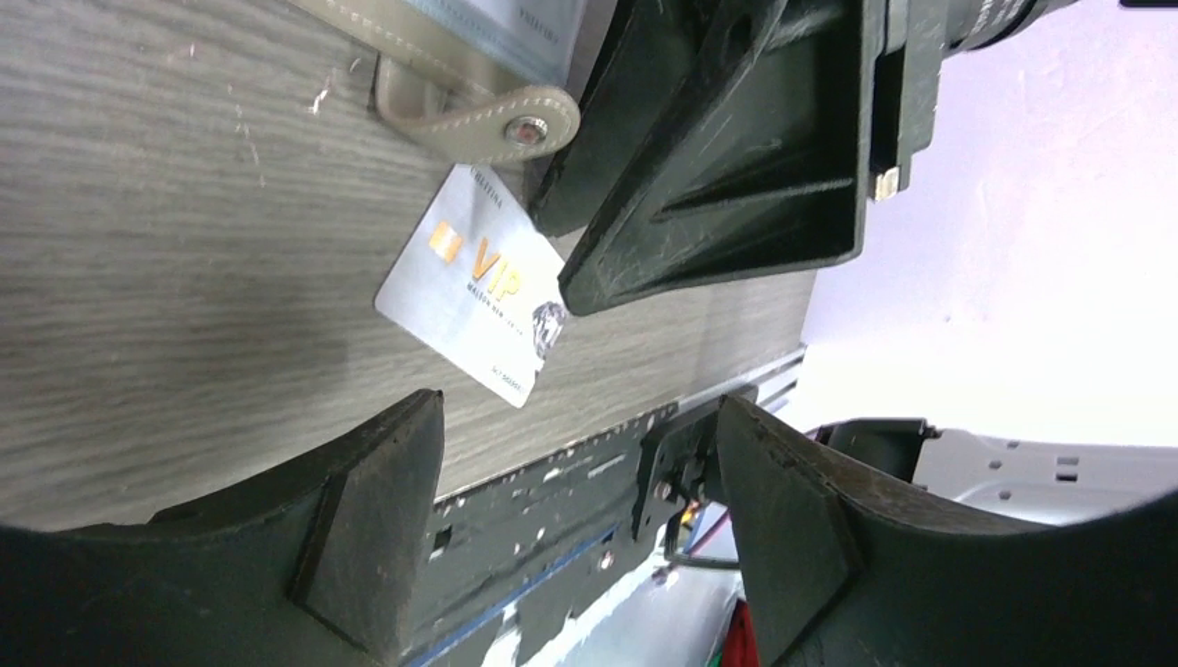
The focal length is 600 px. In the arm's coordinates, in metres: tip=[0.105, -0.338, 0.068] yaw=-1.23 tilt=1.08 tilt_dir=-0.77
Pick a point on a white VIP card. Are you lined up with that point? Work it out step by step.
White VIP card: pixel (468, 292)
Spot straight below the gripper: (420, 355)
Error right in the picture ≈ 0.020 m
Error up in the picture ≈ 0.013 m
Picture right, in the arm's axes = (cos(yaw), sin(yaw)) = (cos(-1.23), sin(-1.23)) = (0.334, -0.942)
Picture up, in the arm's axes = (-sin(yaw), cos(yaw)) = (0.942, 0.334)
Move = error right · picture right + error up · picture up = 0.020 · (0.334, -0.942) + 0.013 · (0.942, 0.334) = (0.019, -0.014) m
Goal = tip + move = (0.105, -0.338) + (0.019, -0.014) = (0.124, -0.352) m
Length of the move = √(0.019² + (-0.014)²) = 0.024 m
Lined up (within 0.02 m)? 0.024 ≥ 0.02, so no
